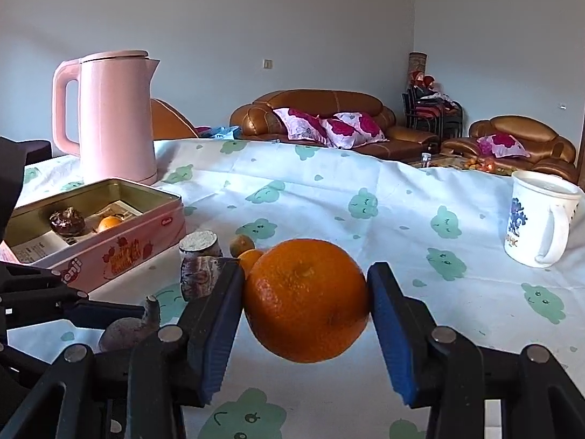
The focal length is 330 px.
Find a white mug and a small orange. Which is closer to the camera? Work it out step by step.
White mug: at (543, 206), depth ≈ 29.2 cm
Small orange: at (304, 291), depth ≈ 10.3 cm
Depths: 10.3 < 29.2
Closer: small orange
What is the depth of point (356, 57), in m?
3.79
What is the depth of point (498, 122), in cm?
337.5
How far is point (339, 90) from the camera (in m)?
3.73
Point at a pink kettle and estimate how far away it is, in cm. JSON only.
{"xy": [116, 131], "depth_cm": 46.2}
